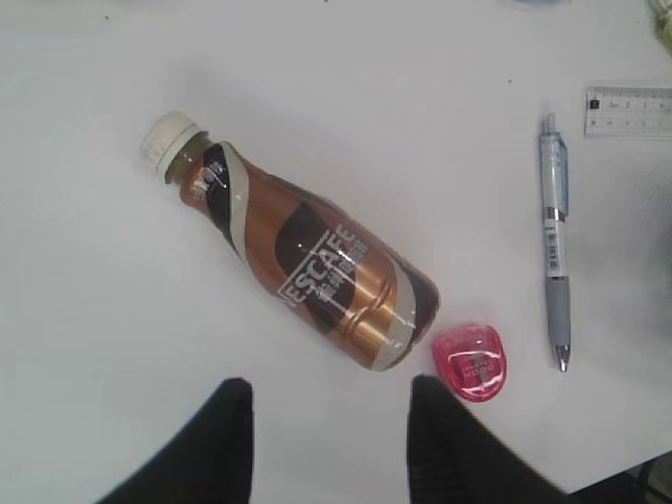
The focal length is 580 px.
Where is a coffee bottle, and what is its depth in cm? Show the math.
Pixel: (297, 268)
Endpoints: (153, 128), (417, 340)
Span in the image = sqrt((417 - 153)^2 + (340 - 128)^2) = 339 px
Actual span ≈ 16.4 cm
Depth = focal length * actual span / span in the image = 580 * 16.4 / 339 = 28.1 cm
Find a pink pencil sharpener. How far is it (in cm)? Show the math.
Pixel: (471, 363)
Endpoints: (461, 325), (480, 401)
Span in the image = sqrt((480 - 461)^2 + (401 - 325)^2) = 78 px
Actual span ≈ 4.3 cm
Depth = focal length * actual span / span in the image = 580 * 4.3 / 78 = 32.0 cm
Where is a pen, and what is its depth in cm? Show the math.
Pixel: (554, 254)
Endpoints: (552, 114), (557, 363)
Span in the image = sqrt((557 - 552)^2 + (363 - 114)^2) = 249 px
Actual span ≈ 14.5 cm
Depth = focal length * actual span / span in the image = 580 * 14.5 / 249 = 33.8 cm
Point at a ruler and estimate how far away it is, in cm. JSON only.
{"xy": [644, 109], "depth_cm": 34.8}
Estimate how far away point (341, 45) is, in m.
0.332
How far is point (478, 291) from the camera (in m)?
0.344
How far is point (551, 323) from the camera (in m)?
0.345
